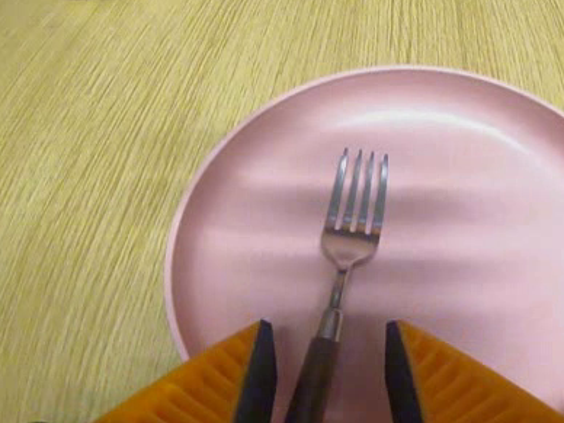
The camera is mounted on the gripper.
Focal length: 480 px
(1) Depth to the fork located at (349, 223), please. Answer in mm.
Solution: 208 millimeters
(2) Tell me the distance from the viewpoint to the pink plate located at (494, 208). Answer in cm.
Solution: 20.5 centimeters
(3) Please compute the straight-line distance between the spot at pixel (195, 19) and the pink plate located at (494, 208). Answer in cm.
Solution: 24.7 centimeters
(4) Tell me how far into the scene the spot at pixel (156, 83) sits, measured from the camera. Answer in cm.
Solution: 27.8 centimeters
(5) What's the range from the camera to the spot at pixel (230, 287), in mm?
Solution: 198 millimeters
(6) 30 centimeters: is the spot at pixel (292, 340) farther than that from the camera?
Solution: no
